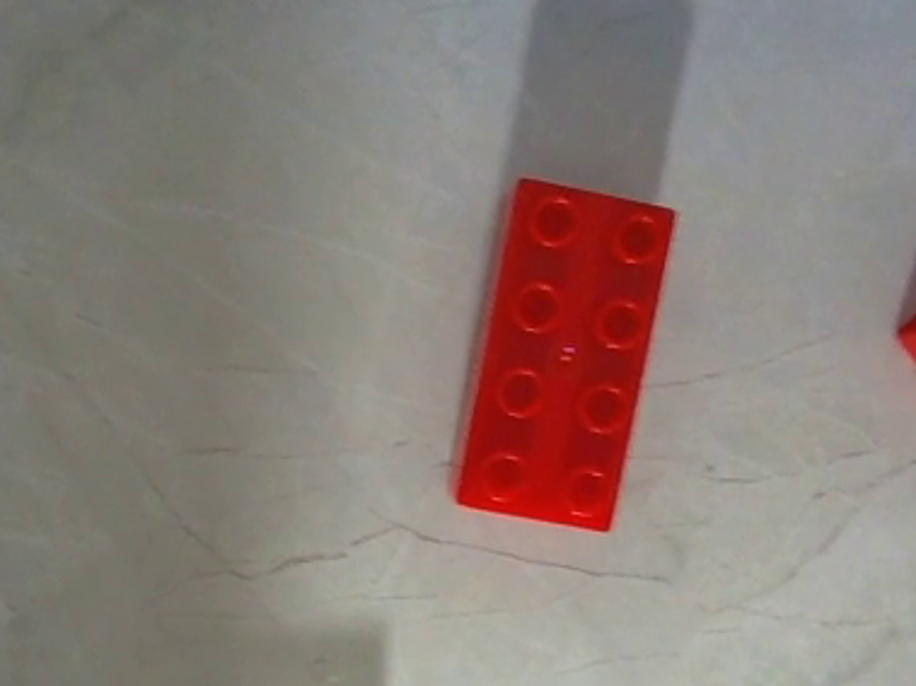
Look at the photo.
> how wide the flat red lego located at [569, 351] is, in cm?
3.2 cm.
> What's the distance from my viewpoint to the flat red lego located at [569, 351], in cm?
17.8 cm.
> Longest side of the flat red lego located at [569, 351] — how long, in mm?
63 mm.
